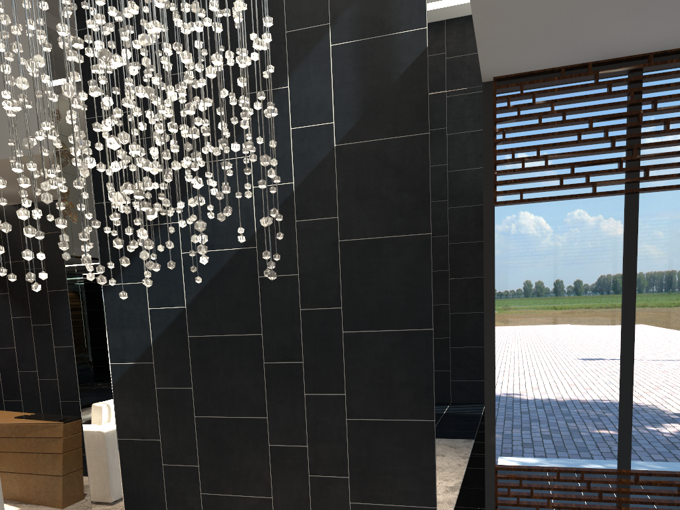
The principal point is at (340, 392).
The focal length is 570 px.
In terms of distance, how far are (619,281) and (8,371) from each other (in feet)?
19.2

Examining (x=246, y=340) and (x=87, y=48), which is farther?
(x=246, y=340)

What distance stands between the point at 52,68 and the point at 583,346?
3.93m

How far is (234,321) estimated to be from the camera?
12.5 feet

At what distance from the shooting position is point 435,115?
128 inches

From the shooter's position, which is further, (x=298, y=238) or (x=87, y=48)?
(x=298, y=238)

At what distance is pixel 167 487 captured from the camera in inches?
164

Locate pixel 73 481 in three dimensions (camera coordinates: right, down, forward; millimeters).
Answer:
(-2374, 794, 5099)

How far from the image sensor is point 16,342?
5.99 m

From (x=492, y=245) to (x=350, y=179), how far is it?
0.94 m

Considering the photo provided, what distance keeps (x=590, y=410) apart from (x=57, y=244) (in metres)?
5.10

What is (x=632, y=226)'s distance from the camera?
118 inches

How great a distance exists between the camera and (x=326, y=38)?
11.0 feet

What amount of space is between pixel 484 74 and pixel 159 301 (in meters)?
2.44

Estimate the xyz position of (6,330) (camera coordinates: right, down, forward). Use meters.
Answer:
(-3.50, -0.65, 6.00)

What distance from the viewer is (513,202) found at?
310 cm

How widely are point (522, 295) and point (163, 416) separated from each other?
2.54m

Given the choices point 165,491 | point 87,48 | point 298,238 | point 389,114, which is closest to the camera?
point 87,48

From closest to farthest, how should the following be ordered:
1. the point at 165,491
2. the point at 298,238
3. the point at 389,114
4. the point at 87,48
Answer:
the point at 87,48 < the point at 389,114 < the point at 298,238 < the point at 165,491

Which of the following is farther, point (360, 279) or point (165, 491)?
point (165, 491)

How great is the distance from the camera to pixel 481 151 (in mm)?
3205

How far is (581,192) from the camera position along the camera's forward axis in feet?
10.1

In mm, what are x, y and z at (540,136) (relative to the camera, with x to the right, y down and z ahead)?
(1052, -1345, 3008)
